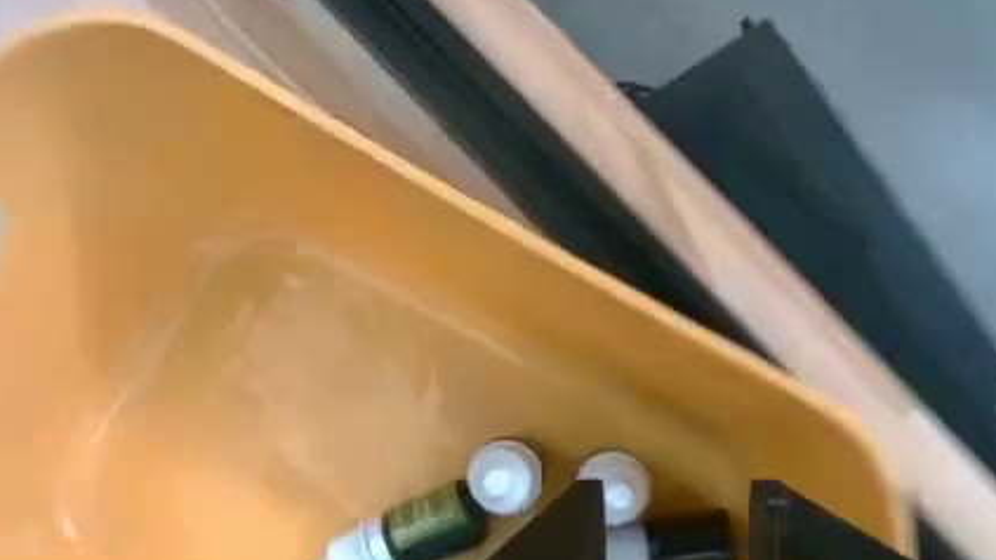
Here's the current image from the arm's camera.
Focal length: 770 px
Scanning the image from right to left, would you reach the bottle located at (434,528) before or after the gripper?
after
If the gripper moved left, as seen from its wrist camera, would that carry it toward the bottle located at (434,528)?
yes
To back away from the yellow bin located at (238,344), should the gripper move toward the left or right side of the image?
right
